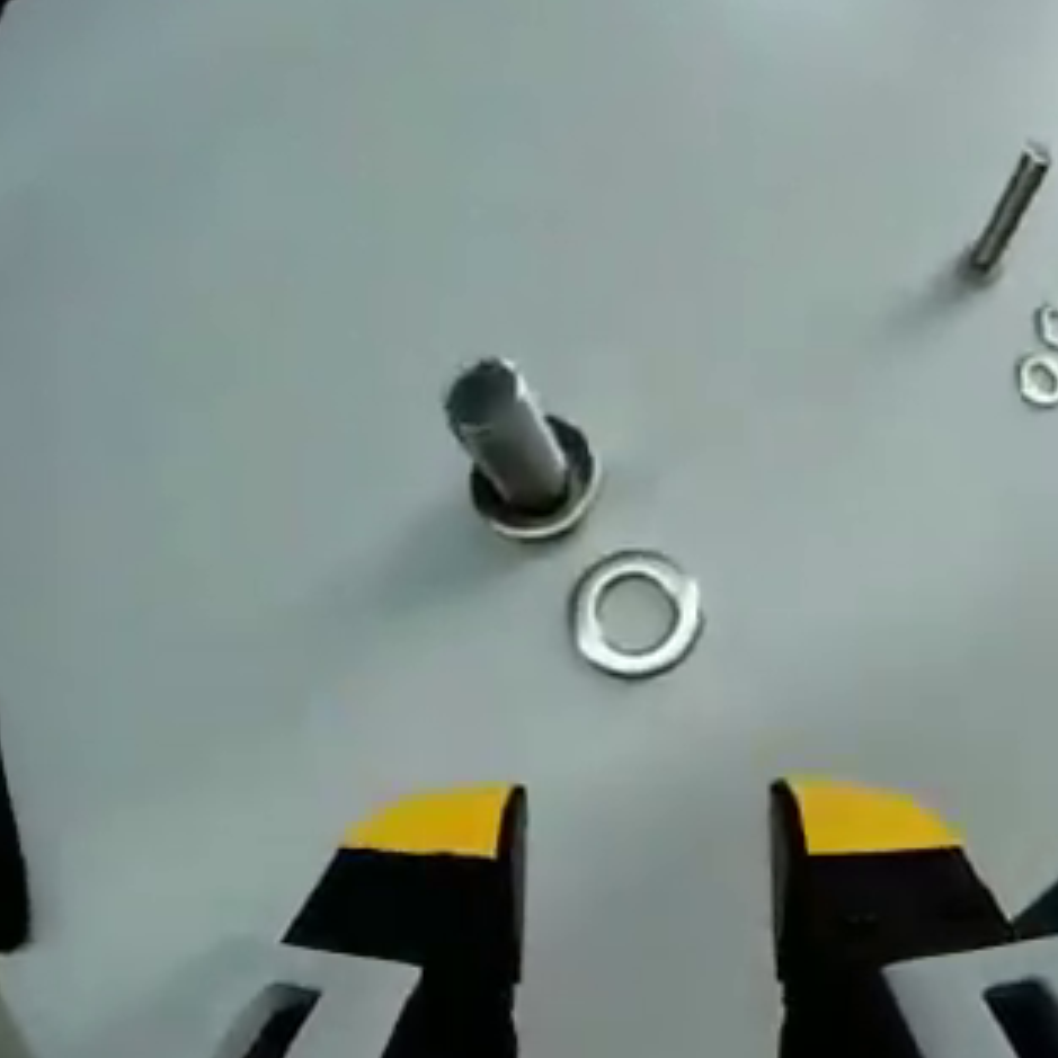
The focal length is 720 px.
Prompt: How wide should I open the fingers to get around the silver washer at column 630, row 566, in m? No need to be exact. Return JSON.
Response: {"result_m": 0.04}

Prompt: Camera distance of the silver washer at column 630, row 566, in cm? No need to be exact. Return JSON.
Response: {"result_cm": 20}

